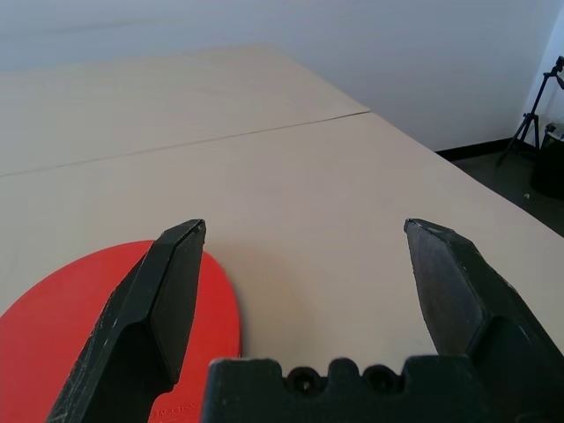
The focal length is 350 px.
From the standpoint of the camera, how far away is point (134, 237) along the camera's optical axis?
27.8cm

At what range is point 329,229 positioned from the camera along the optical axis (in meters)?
0.271

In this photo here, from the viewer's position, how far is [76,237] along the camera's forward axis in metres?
0.283

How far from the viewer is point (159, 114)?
0.525 metres

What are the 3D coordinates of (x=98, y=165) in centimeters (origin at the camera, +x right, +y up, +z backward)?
(-20.3, 5.1, -39.3)

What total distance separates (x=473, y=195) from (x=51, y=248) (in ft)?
1.150

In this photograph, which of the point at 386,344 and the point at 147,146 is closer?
the point at 386,344

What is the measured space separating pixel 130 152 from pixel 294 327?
31.7 cm

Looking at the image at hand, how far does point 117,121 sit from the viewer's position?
508 mm

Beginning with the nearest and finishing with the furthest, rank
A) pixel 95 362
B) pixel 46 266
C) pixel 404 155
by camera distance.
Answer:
pixel 95 362, pixel 46 266, pixel 404 155

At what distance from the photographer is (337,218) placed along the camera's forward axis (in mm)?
283

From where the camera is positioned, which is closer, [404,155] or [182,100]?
[404,155]

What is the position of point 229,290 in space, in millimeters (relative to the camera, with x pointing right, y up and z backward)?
(-30, -51, -221)

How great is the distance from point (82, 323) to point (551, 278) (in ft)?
0.936

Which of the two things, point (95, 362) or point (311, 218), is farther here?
point (311, 218)

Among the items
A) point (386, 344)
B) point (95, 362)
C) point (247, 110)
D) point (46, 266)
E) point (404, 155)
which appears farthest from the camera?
point (247, 110)

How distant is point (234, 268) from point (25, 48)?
3.289ft

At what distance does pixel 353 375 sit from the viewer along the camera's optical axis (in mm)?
60

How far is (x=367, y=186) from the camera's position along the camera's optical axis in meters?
0.320

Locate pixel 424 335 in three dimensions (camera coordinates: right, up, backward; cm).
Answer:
(8.1, -6.9, -18.9)

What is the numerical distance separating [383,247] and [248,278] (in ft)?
0.325

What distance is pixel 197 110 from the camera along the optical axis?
0.528 meters

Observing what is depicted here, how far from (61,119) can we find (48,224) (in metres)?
0.303
